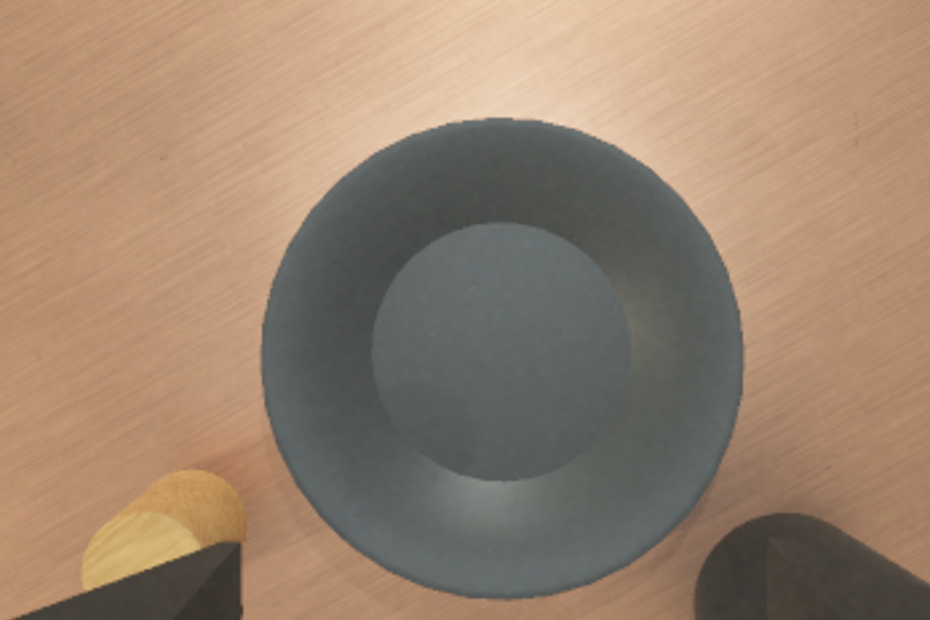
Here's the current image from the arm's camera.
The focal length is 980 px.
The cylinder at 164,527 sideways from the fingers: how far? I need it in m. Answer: Maybe 0.097 meters left.
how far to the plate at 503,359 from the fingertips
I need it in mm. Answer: 169 millimeters, roughly.
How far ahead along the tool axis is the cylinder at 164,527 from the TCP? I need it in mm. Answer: About 129 millimeters, forward only.
